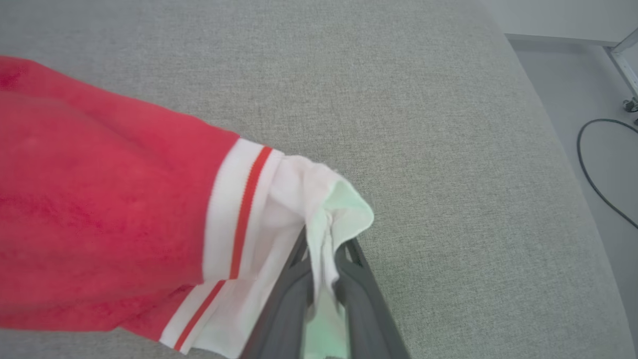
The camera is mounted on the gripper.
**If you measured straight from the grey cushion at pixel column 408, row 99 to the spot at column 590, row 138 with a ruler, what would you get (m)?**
around 0.799 m

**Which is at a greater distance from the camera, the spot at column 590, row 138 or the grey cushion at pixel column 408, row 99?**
the spot at column 590, row 138

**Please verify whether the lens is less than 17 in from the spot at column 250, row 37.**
yes

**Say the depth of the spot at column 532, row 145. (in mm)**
around 220 mm

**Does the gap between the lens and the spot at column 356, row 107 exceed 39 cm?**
no

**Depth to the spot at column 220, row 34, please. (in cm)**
around 21.9 cm

